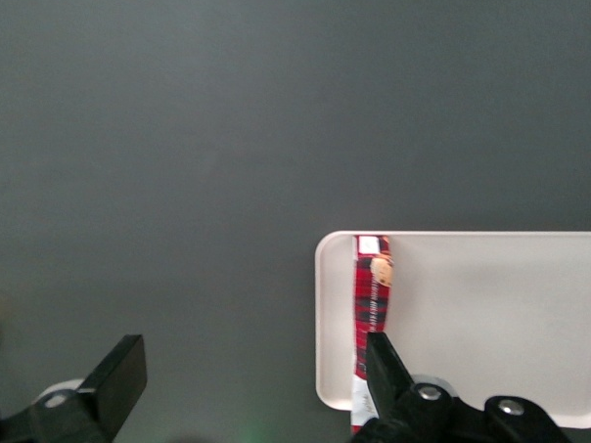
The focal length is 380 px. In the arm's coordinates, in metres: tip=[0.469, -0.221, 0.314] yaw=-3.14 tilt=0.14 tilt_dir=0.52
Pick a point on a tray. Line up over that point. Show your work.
Tray: pixel (482, 316)
Going straight down, the gripper lands at: (300, 197)
Error right in the picture: about 0.229 m
Error up in the picture: about -0.148 m
Picture right, in the arm's axes = (cos(yaw), sin(yaw)) = (cos(-3.14), sin(-3.14)) = (-1.000, -0.002)
Picture up, in the arm's axes = (-sin(yaw), cos(yaw)) = (0.002, -1.000)
Move = error right * picture right + error up * picture up = 0.229 * (-1.000, -0.002) + (-0.148) * (0.002, -1.000) = (-0.229, 0.148) m
Goal = tip + move = (0.469, -0.221) + (-0.229, 0.148) = (0.240, -0.073) m
Distance to move = sqrt((-0.229)^2 + 0.148^2) = 0.273 m
Lined up already (within 0.02 m)? 0.273 >= 0.02, so no
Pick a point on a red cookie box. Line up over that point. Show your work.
Red cookie box: pixel (371, 301)
Going straight down, the gripper lands at: (300, 197)
Error right in the picture: about 0.084 m
Error up in the picture: about -0.109 m
Picture right, in the arm's axes = (cos(yaw), sin(yaw)) = (cos(-3.14), sin(-3.14)) = (-1.000, -0.002)
Picture up, in the arm's axes = (-sin(yaw), cos(yaw)) = (0.002, -1.000)
Move = error right * picture right + error up * picture up = 0.084 * (-1.000, -0.002) + (-0.109) * (0.002, -1.000) = (-0.084, 0.109) m
Goal = tip + move = (0.469, -0.221) + (-0.084, 0.109) = (0.385, -0.112) m
Distance to move = sqrt((-0.084)^2 + 0.109^2) = 0.138 m
Lined up already (within 0.02 m)? 0.138 >= 0.02, so no
